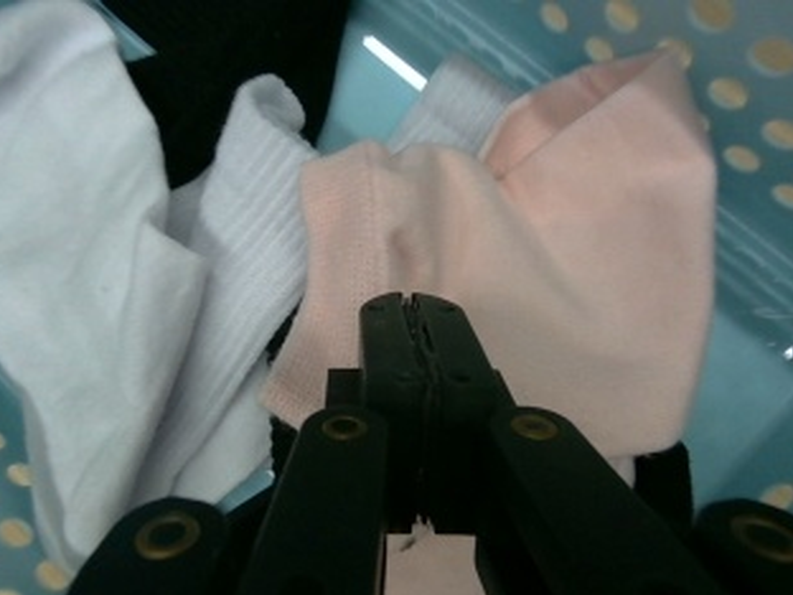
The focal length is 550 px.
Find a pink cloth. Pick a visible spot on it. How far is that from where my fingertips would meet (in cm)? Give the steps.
Where the fingertips would meet: pixel (401, 337), depth ≈ 11.2 cm
Pink cloth: pixel (588, 197), depth ≈ 11.6 cm
Ahead = object depth - fingertip depth = 11.6 - 11.2 = 0.4 cm
Right of the fingertips ≈ 4.0 cm
Down from the fingertips ≈ -2.9 cm
Distance = √(ahead² + right² + down²) = √(0.4² + 4.0² + (-2.9)²) = 5.0 cm
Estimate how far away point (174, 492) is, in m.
0.158
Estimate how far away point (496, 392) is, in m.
0.078
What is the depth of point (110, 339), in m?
0.143
